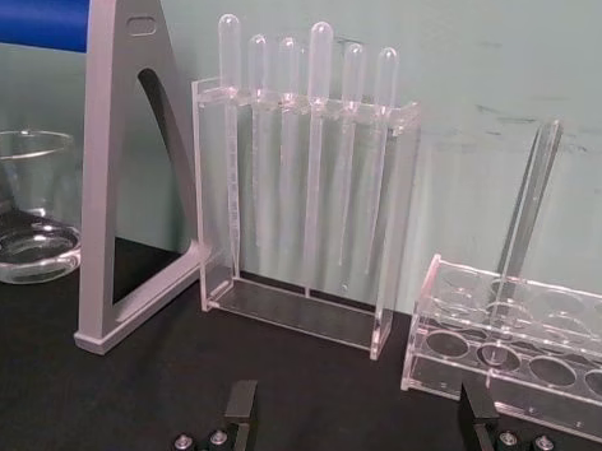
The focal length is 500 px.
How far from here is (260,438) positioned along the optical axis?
0.994 feet

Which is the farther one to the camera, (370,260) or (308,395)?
(370,260)

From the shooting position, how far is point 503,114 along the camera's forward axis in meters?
0.34

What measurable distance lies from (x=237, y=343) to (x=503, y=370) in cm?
19.9

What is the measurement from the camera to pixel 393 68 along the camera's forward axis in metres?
0.34

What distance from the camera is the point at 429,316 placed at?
393 millimetres

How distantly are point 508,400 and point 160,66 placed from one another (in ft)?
1.12

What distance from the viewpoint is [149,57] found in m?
0.36

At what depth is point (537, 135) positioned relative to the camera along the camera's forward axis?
1.110 ft

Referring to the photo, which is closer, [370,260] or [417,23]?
[417,23]

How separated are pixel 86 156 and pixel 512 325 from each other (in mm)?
336

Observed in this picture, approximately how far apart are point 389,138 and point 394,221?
63 millimetres

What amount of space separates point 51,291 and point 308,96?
0.931 ft

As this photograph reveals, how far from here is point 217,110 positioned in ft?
1.26

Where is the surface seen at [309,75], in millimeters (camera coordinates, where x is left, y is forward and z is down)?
(-6, 345, -102)

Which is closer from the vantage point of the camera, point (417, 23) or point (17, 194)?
point (417, 23)

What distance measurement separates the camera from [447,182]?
1.243 ft

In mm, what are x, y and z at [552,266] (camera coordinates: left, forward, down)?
(-191, 366, 31)

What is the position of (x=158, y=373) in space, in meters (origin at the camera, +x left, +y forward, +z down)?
(0.099, 0.354, 0.104)

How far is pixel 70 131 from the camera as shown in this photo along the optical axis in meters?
0.53

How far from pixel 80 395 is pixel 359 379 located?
0.18m
